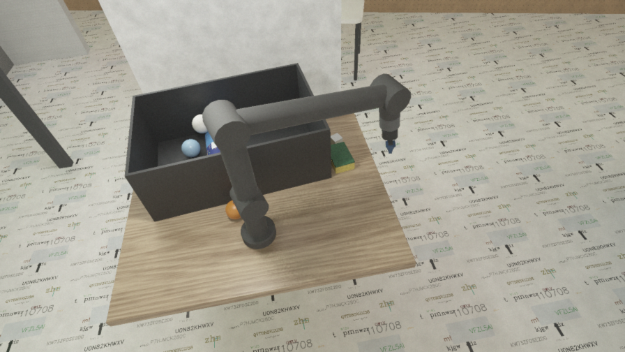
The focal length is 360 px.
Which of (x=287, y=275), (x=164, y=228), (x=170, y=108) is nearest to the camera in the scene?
(x=287, y=275)

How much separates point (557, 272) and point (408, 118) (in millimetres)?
1199

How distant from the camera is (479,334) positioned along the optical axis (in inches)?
57.29

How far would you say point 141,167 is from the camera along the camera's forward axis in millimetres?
1148

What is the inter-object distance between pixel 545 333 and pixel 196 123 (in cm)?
157.2

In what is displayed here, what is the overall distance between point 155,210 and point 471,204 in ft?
4.96

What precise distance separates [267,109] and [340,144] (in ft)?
1.78

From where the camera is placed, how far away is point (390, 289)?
1600 millimetres

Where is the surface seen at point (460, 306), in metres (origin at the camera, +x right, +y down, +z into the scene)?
(0.624, 0.551, 1.534)

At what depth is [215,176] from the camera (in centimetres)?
110.2

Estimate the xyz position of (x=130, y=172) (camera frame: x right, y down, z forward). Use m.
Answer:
(-0.509, -0.009, 1.016)

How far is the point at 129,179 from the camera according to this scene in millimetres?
1021

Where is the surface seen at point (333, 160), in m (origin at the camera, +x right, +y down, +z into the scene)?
(0.071, -0.052, 1.257)

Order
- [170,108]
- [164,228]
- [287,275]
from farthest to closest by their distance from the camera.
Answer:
[170,108] > [164,228] > [287,275]

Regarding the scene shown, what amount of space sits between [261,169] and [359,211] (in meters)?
0.34

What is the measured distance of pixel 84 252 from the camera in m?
1.82

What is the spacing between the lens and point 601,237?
1.71m

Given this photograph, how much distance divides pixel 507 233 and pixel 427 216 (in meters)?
0.38

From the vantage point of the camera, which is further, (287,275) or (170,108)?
(170,108)

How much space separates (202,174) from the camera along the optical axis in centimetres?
108.3

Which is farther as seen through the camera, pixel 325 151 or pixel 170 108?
pixel 170 108

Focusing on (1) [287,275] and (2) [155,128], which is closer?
(1) [287,275]

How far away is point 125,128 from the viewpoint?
2464 millimetres
